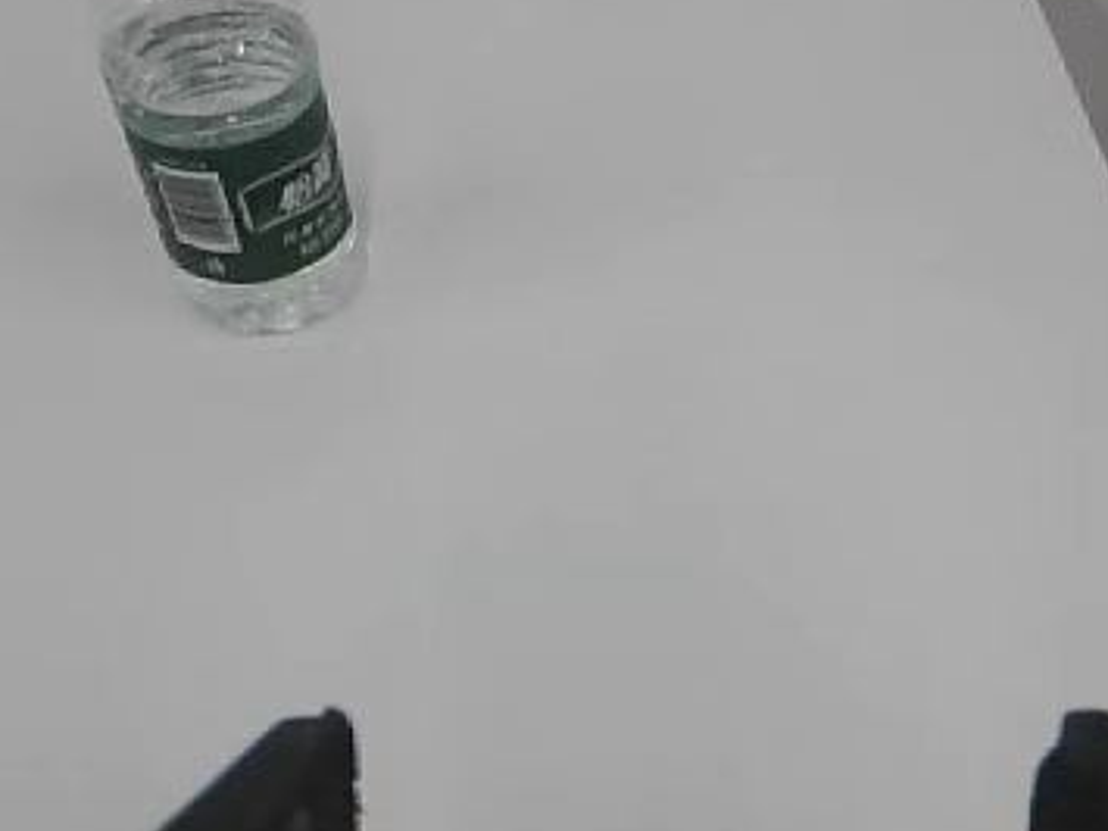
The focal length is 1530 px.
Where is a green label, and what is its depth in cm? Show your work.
Position in the image: (251, 213)
Edges: (154, 218), (343, 175)
Size in the image = √((343 - 154)² + (218 - 175)²) = 194 px
True size ≈ 5.7 cm
Depth = focal length × true size / size in the image = 1530 × 5.7 / 194 = 45.0 cm
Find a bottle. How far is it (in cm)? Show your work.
Position in the image: (198, 4)
Edges: (101, 70), (301, 8)
Size in the image = √((301 - 101)² + (70 - 8)²) = 209 px
True size ≈ 5.7 cm
Depth = focal length × true size / size in the image = 1530 × 5.7 / 209 = 41.7 cm
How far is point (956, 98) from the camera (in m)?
0.59
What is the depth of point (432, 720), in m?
0.40
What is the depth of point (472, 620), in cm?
42.4
